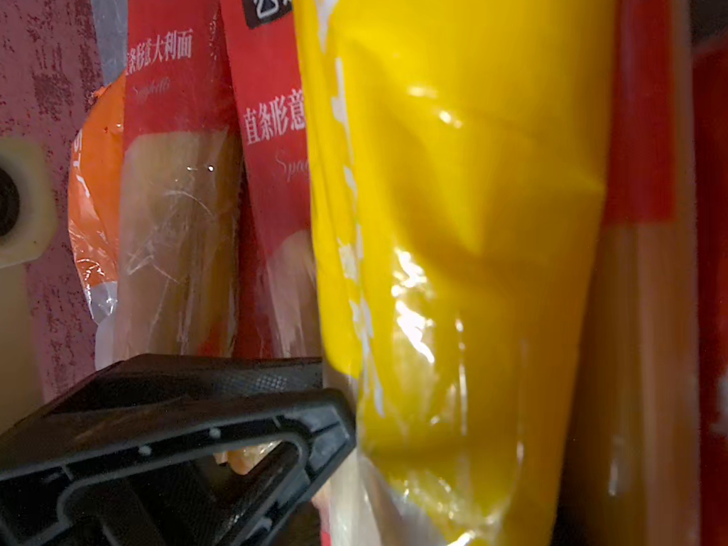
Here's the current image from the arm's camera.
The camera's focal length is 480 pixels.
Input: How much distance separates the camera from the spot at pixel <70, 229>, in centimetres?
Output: Roughly 39.9 centimetres from the viewpoint.
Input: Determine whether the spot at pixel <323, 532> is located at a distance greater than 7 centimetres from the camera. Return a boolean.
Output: true
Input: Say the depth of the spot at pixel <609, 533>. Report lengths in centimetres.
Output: I'd estimate 7.7 centimetres.
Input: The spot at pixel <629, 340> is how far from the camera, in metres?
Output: Maybe 0.070 metres.
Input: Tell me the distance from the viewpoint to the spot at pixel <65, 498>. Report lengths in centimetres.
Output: Its depth is about 11.6 centimetres.
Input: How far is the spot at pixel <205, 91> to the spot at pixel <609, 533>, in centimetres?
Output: Around 20.7 centimetres.
